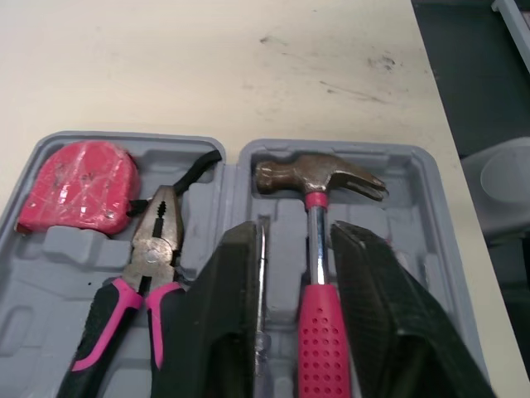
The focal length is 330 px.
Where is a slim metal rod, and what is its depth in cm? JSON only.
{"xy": [319, 271], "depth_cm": 16.9}
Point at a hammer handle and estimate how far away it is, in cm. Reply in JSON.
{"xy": [325, 375], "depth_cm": 14.3}
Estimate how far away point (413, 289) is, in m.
0.07
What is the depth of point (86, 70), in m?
0.27
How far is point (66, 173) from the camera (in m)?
0.19
